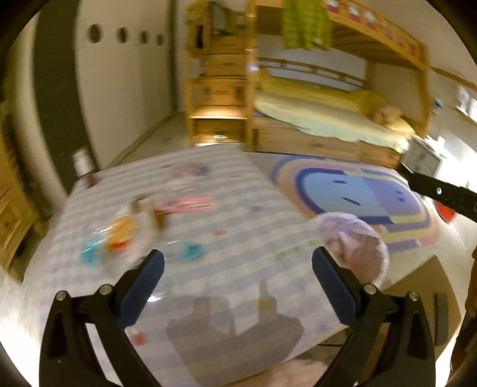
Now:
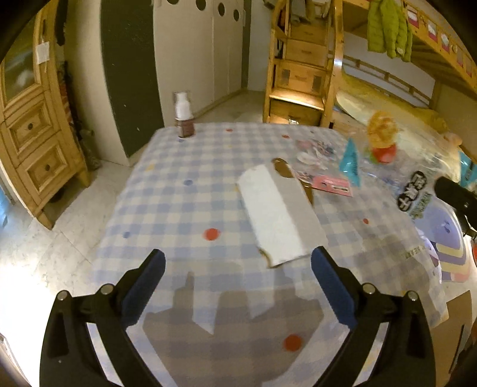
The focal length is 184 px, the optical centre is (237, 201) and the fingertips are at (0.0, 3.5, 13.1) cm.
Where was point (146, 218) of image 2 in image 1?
[63, 257]
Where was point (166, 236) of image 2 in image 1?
[73, 268]
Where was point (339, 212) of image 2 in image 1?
[188, 231]
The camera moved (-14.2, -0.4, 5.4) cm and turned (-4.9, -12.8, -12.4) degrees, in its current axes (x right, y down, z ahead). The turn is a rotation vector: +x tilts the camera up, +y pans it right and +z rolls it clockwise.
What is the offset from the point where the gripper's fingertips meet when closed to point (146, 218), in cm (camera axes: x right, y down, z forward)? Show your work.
Match in image 1: (63, 257)
Lens distortion: too large to triangulate
Depth ~ 19.3 cm
Right of the camera ~ -10.5 cm
Down from the camera ~ 1.9 cm
Offset = (right, down, depth) - fingertips = (-10.5, 1.9, 19.3) - (0.0, 3.5, 13.1) = (-10.5, -1.6, 6.2) cm
Between the fingers? no
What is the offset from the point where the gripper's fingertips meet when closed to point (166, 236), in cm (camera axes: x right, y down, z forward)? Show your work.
Match in image 1: (73, 268)
Lens distortion: too large to triangulate
Depth ~ 17.7 cm
Right of the camera ~ -7.4 cm
Down from the camera ~ 3.7 cm
Offset = (right, down, depth) - fingertips = (-7.4, 3.7, 17.7) - (0.0, 3.5, 13.1) = (-7.4, 0.2, 4.6) cm
Between the fingers? no
